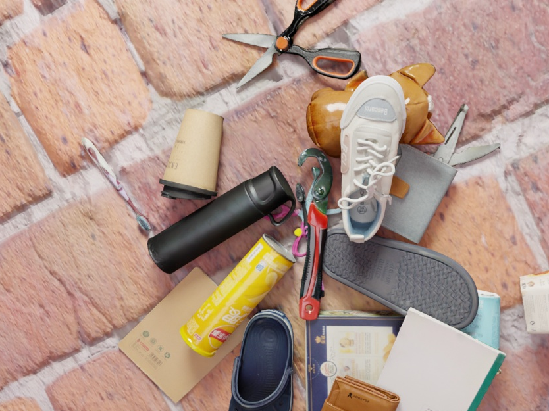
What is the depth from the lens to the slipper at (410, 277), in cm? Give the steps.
Edges: (322, 259), (478, 299)
Real size across the line of sight ≈ 25.2 cm
Apparent size = √((478 - 322)² + (299 - 259)²) = 161 px
Focal length ≈ 600 px
Depth = focal length × real size / apparent size = 600 × 25.2 / 161 = 93.9 cm
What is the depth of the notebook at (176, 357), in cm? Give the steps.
Edges: (216, 283), (135, 365)
Real size across the line of sight ≈ 19.8 cm
Apparent size = √((216 - 135)² + (365 - 283)²) = 115 px
Depth = focal length × real size / apparent size = 600 × 19.8 / 115 = 103.3 cm
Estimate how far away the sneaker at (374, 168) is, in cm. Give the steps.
Edges: (382, 74), (350, 240)
Real size across the line of sight ≈ 23.4 cm
Apparent size = √((382 - 350)² + (240 - 74)²) = 169 px
Depth = focal length × real size / apparent size = 600 × 23.4 / 169 = 83.1 cm
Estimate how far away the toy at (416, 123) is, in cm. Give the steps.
Edges: (306, 121), (432, 103)
Real size across the line of sight ≈ 19.0 cm
Apparent size = √((432 - 306)² + (121 - 103)²) = 127 px
Depth = focal length × real size / apparent size = 600 × 19.0 / 127 = 89.8 cm
